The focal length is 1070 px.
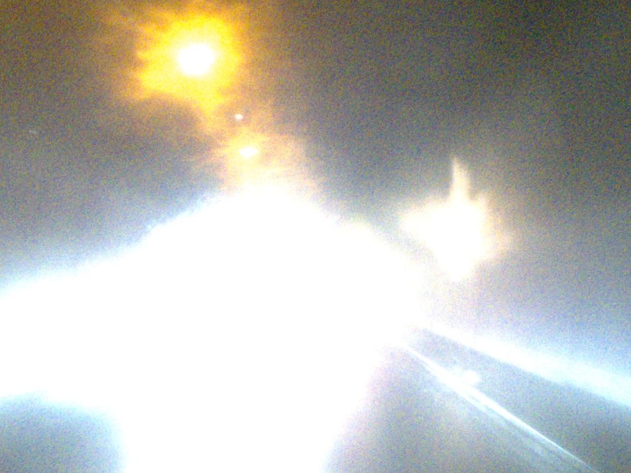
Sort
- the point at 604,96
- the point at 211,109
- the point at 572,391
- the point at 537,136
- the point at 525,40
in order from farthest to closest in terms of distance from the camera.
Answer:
1. the point at 211,109
2. the point at 537,136
3. the point at 525,40
4. the point at 572,391
5. the point at 604,96

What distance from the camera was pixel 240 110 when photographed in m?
21.9

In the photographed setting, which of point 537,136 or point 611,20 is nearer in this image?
point 611,20

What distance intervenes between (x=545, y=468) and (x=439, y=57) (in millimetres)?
9108

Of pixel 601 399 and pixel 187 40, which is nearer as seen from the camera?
pixel 601 399

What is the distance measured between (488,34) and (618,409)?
5715mm

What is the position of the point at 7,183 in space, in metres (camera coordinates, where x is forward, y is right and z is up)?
(22.29, -6.30, 1.03)

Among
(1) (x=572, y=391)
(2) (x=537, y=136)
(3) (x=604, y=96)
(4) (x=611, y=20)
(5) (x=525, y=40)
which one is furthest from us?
(2) (x=537, y=136)

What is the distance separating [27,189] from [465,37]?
1190cm

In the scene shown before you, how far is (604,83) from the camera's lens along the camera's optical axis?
13.3 metres

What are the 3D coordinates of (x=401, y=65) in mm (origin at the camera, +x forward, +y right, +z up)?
(17640, 1417, 2672)

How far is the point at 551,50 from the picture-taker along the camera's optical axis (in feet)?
48.2

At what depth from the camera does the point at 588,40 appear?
13.4 m

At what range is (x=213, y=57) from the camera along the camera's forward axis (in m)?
16.6

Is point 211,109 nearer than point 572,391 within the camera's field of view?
No

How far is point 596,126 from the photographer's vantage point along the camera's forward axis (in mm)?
13940

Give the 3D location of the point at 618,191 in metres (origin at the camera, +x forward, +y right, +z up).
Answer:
(13.29, 3.78, 0.53)

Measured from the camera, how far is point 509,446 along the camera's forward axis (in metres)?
10.6

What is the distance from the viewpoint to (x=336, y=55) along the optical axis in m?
17.0

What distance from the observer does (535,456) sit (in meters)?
9.95

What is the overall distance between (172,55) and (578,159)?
6.20 m

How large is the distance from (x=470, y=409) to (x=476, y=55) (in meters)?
5.56

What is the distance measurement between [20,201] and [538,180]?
11494mm
